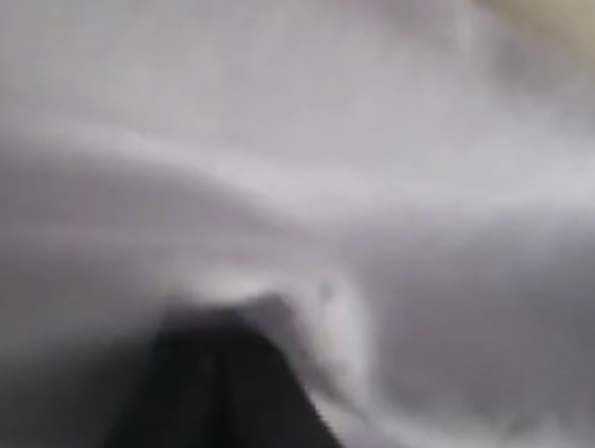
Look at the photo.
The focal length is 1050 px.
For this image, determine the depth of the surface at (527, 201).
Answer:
127 millimeters
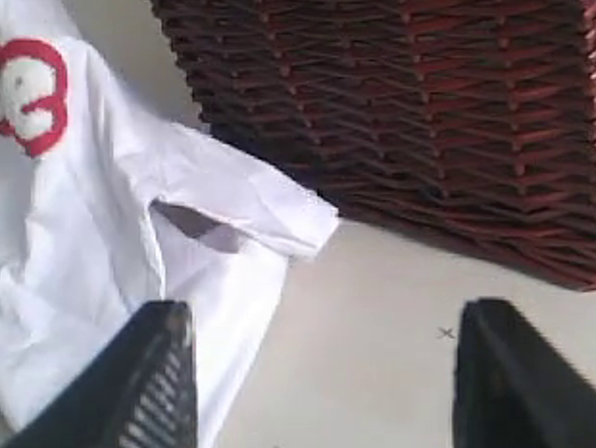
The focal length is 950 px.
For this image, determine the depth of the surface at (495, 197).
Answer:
490 millimeters
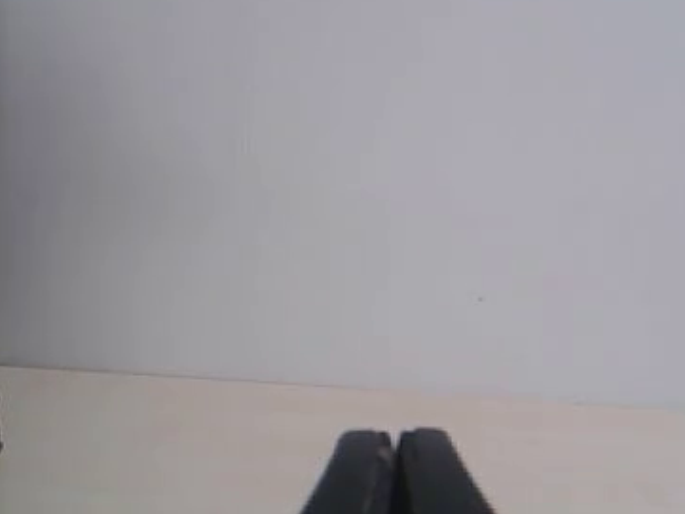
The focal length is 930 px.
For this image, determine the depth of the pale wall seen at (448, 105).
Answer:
606 millimeters
